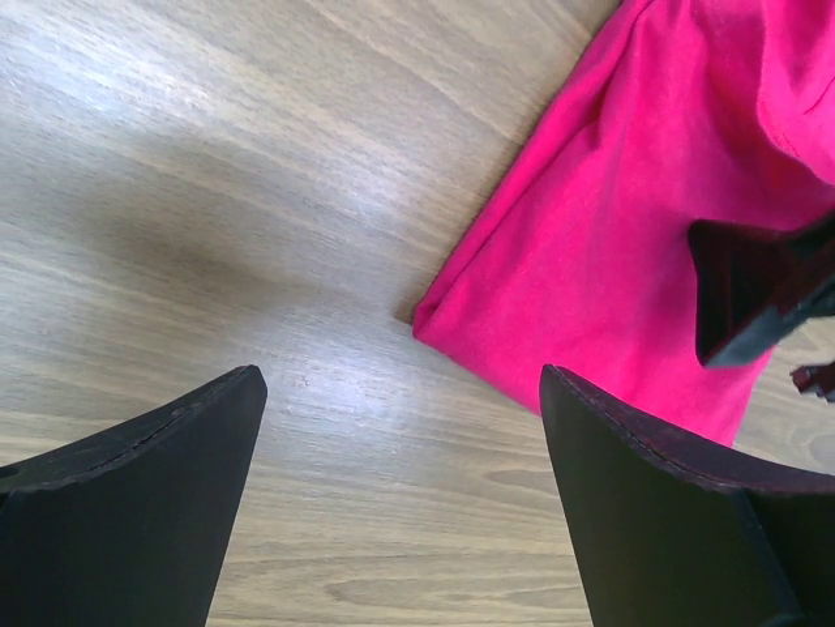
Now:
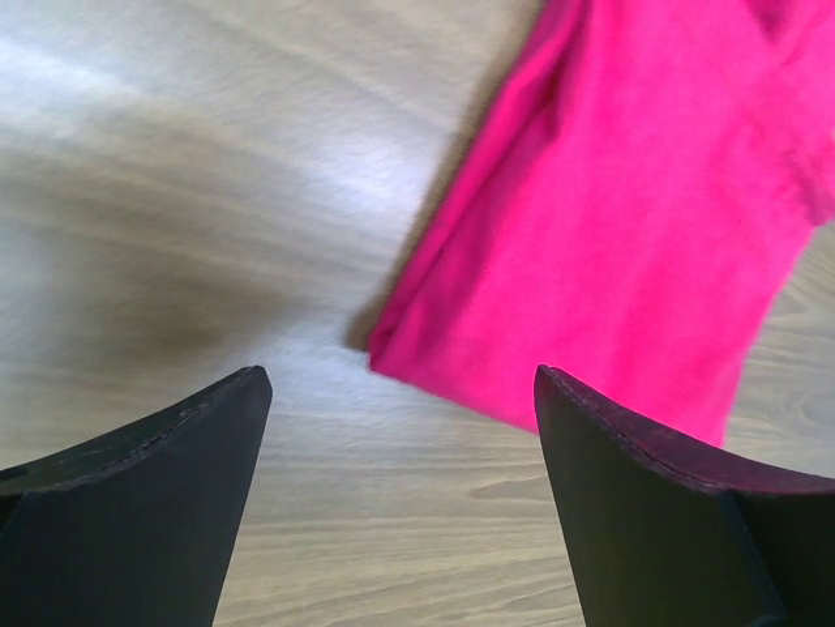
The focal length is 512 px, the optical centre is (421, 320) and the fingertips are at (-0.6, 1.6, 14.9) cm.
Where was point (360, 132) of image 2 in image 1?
[428, 127]
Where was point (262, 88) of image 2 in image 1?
[354, 80]
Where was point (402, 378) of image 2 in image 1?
[441, 349]
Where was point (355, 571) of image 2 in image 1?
[376, 532]
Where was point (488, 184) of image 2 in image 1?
[534, 185]
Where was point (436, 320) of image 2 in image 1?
[478, 299]
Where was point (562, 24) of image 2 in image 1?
[609, 54]
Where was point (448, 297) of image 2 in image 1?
[490, 279]
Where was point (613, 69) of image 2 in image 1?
[650, 99]
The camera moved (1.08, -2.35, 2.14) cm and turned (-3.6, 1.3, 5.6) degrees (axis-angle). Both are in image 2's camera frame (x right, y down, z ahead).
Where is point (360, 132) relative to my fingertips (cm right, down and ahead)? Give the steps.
Same point in image 1: (428, 127)
Lens distortion: small
Corrected for the turn = (428, 127) rotated by (3.6, -1.3, -5.6) degrees = (395, 90)
Parallax in y = 90 - 132 = -42 px
Pixels from centre = 90 - 320 = -230 px
Depth = (focal length * move down - pixels from centre * move ahead) / parallax = (512 * (-2.35) - (-230) * 2.14) / (-42) = (-1203.2 - (-492.2)) / (-42) = -711 / (-42) = 16.9 cm
Right of the camera = (x - centre x) * depth / focal length = (360 - 421) * 16.9 / 512 = -2.0 cm
Down from the camera = (y - centre y) * depth / focal length = (132 - 320) * 16.9 / 512 = -6.2 cm
Offset = (right, down, depth) - fingertips = (-2.0, -6.2, 16.9) - (-0.6, 1.6, 14.9) = (-1.4, -7.8, 2.0) cm
Would closing now pinch that exact spot? no
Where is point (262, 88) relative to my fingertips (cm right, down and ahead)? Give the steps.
Same point in image 1: (354, 80)
Lens distortion: small
Corrected for the turn = (354, 80) rotated by (3.6, -1.3, -5.6) degrees = (314, 47)
Parallax in x = 314 - 262 = 52 px
Pixels from centre = 314 - 421 = -107 px
Depth = (focal length * move right - pixels from centre * move ahead) / parallax = (512 * 1.08 - (-107) * 2.14) / 52 = (552.96 - (-228.98)) / 52 = 781.94 / 52 = 15.0 cm
Right of the camera = (x - centre x) * depth / focal length = (262 - 421) * 15.0 / 512 = -4.7 cm
Down from the camera = (y - centre y) * depth / focal length = (88 - 320) * 15.0 / 512 = -6.8 cm
Offset = (right, down, depth) - fingertips = (-4.7, -6.8, 15.0) - (-0.6, 1.6, 14.9) = (-4.1, -8.4, 0.1) cm
Would closing now pinch that exact spot? no
